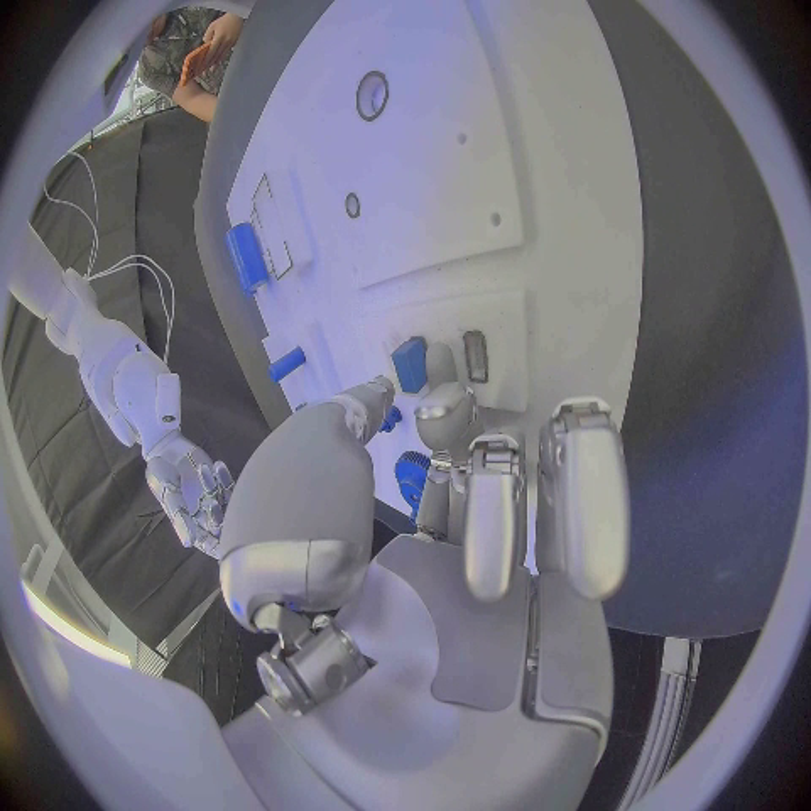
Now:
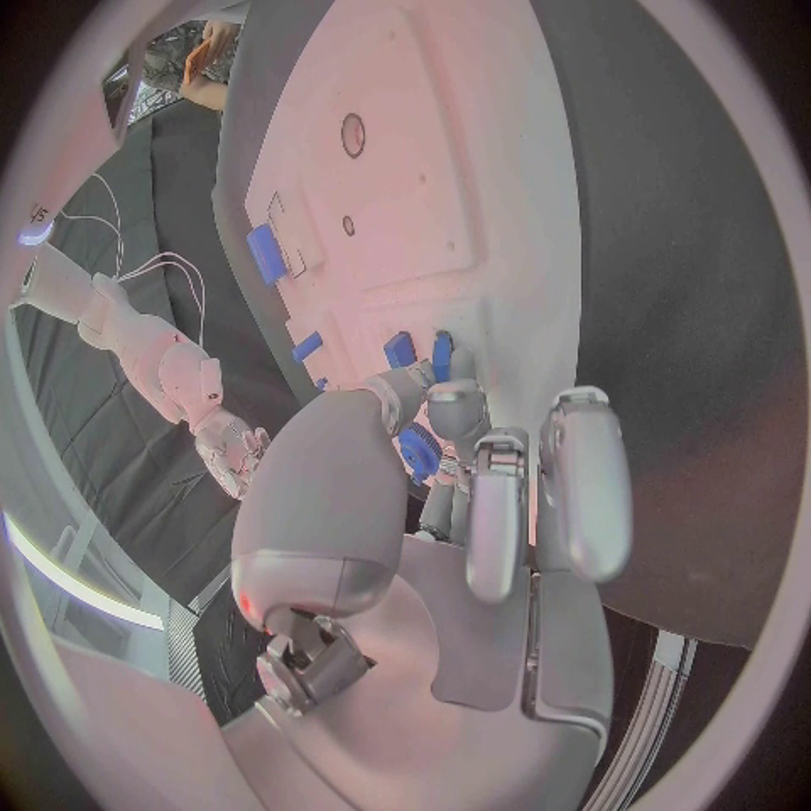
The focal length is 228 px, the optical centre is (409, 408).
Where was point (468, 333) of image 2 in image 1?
[509, 333]
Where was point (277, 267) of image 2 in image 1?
[257, 271]
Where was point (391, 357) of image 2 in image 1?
[402, 367]
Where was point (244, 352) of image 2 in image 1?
[217, 376]
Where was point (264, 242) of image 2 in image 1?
[244, 241]
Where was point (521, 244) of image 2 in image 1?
[579, 224]
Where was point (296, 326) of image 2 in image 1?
[274, 342]
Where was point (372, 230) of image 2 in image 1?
[385, 207]
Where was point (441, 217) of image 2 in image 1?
[485, 184]
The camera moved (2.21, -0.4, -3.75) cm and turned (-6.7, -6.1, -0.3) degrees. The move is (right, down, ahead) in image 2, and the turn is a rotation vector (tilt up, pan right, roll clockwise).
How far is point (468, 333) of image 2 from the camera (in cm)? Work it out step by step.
Match in image 1: (509, 333)
Lens distortion: too large to triangulate
Estimated depth ≈ 12.6 cm
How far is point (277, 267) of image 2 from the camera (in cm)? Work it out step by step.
Match in image 1: (257, 271)
Lens distortion: too large to triangulate
Estimated depth ≈ 23.8 cm
